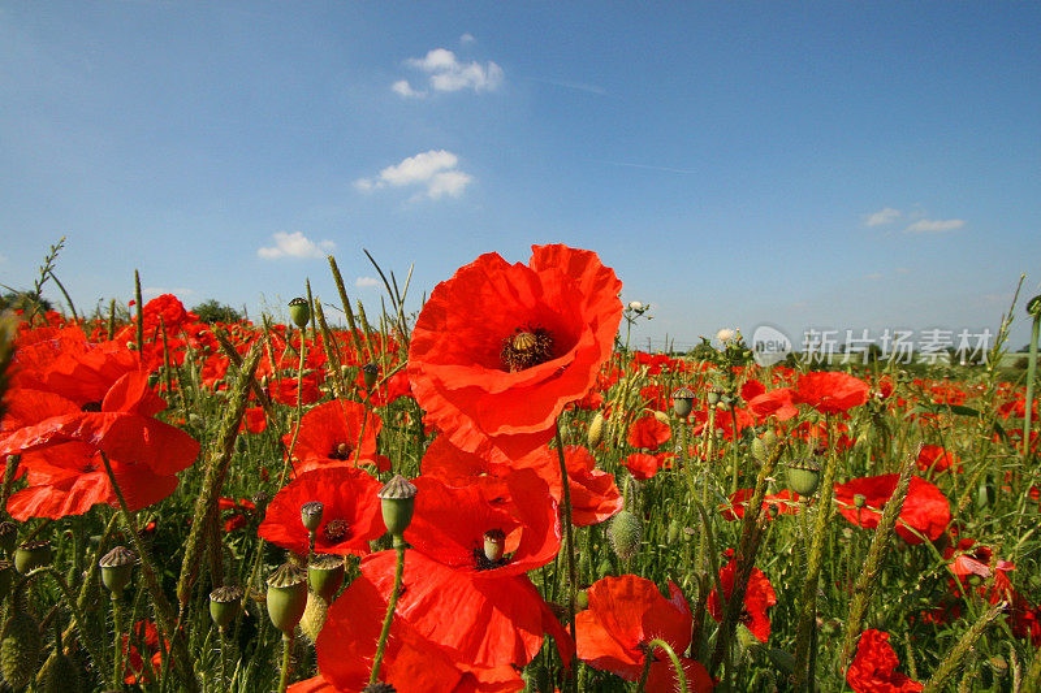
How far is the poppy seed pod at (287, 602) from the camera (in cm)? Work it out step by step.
Edges: (287, 562), (287, 633)
Real span ≈ 2.1 cm
Span in the image = 633 − 562 = 71 px
Focal length ≈ 660 px
Distance from the camera = focal length × real span / span in the image = 660 × 2.1 / 71 = 19.5 cm
